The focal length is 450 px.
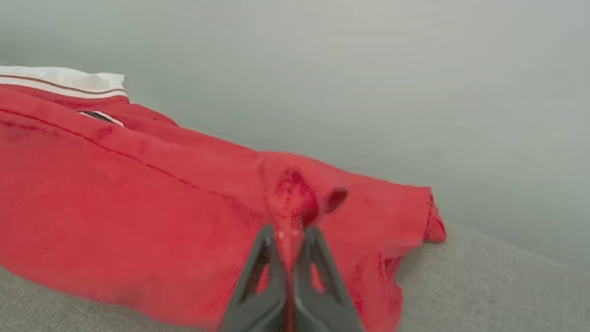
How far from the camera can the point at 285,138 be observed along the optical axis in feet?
1.745

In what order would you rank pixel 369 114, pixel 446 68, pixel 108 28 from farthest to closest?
pixel 108 28
pixel 369 114
pixel 446 68

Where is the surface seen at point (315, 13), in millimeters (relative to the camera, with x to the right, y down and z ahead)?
(18, -138, 415)

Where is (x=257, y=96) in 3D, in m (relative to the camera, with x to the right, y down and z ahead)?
(-0.043, -0.078, 0.506)

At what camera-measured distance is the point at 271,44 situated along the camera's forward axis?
0.456 metres

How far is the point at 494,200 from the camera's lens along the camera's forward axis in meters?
0.461

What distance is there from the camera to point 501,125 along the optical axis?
1.338ft

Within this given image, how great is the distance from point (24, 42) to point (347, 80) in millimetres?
477

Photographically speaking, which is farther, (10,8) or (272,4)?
(10,8)

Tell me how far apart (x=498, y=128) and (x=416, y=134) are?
75mm

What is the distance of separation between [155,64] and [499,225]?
0.437m

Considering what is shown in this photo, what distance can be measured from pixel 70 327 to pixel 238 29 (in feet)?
1.083

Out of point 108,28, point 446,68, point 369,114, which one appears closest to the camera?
point 446,68

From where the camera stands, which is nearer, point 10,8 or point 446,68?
point 446,68

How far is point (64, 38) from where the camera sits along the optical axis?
584mm

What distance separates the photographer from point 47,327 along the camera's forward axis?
22.6 cm

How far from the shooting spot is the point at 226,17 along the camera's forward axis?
45.7 cm

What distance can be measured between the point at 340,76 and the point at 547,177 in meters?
0.220

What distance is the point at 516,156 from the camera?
42.1 cm

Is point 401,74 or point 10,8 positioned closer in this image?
point 401,74

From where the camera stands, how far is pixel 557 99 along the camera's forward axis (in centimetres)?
37.3

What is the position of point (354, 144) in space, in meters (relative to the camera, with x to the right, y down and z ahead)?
(0.065, -0.024, 0.495)

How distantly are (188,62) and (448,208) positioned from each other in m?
0.338
